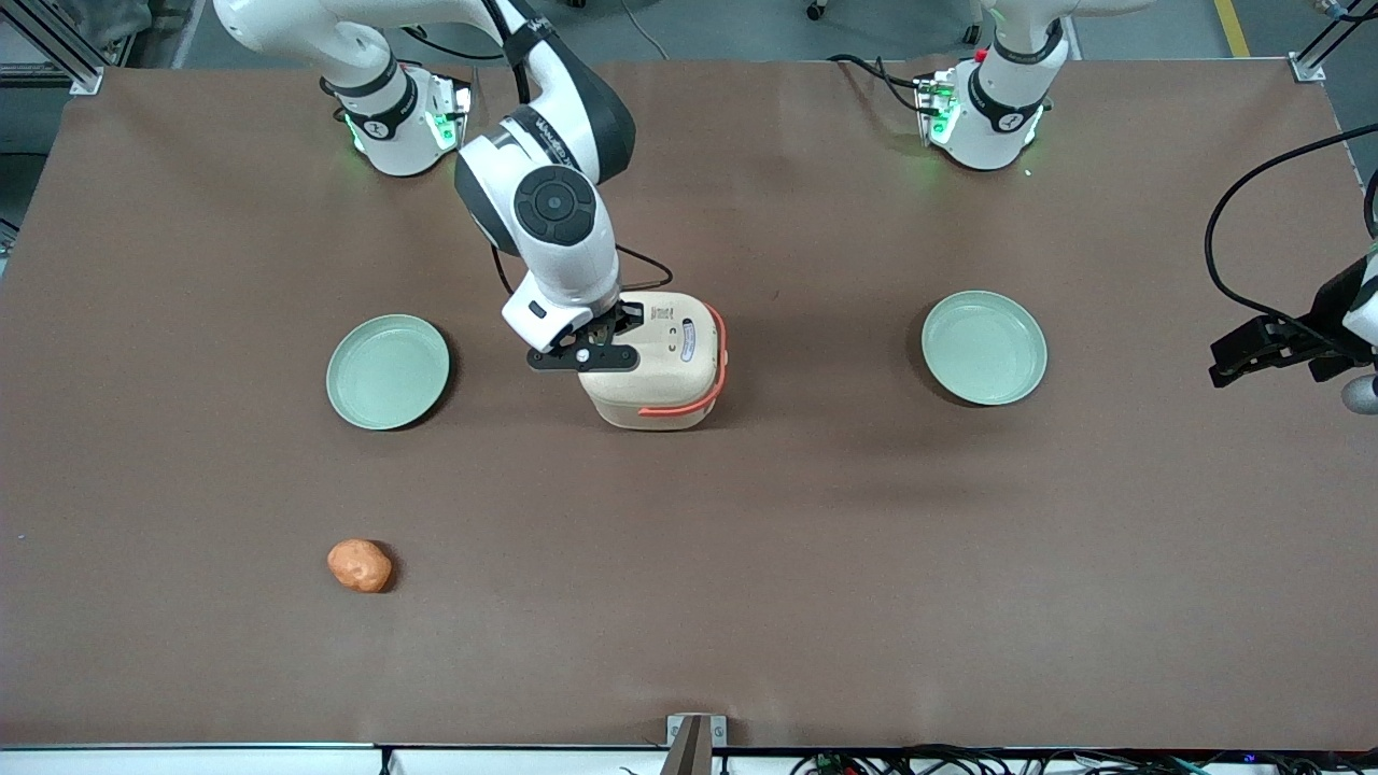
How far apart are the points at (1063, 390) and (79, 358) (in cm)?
161.0
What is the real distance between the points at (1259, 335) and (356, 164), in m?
1.344
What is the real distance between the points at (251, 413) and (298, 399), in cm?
7.8
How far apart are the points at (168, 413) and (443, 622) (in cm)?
58.2
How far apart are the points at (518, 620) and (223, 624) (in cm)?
42.6
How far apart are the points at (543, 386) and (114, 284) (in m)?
0.780
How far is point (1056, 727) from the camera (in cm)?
96.0
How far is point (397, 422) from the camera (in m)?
1.124
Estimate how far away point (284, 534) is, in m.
1.071
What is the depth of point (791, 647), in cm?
99.9
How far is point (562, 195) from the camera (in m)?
0.590
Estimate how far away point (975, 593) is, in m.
1.019
